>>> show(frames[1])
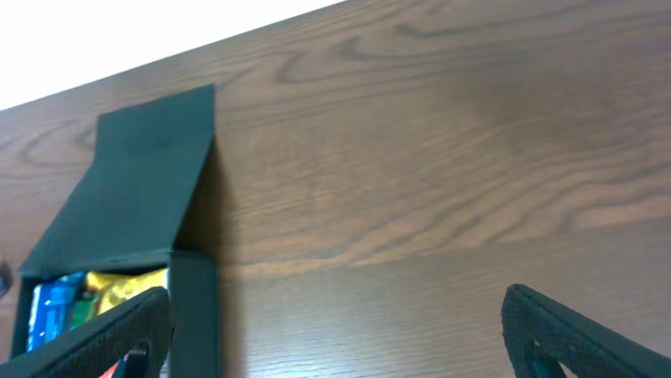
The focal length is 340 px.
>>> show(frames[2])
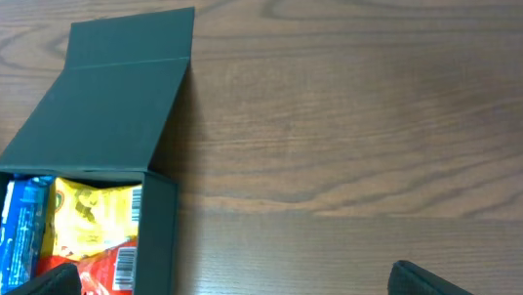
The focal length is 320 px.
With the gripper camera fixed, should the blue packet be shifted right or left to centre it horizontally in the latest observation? Right.
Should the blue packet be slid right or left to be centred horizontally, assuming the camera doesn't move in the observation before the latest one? Right.
